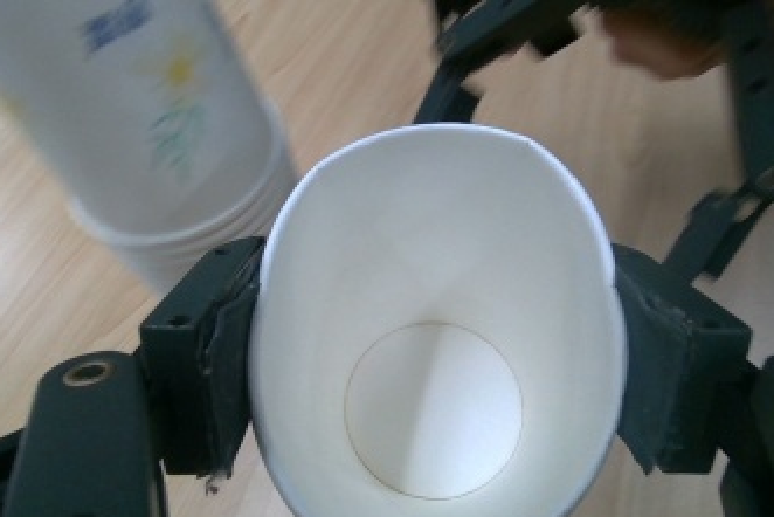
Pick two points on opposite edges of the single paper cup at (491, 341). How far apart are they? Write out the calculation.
True span ≈ 6.5 cm
Endpoints: (253, 341), (625, 341)
Apparent span = 625 − 253 = 372 px
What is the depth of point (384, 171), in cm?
10.5
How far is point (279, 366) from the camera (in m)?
0.095
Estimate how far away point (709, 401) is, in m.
0.075
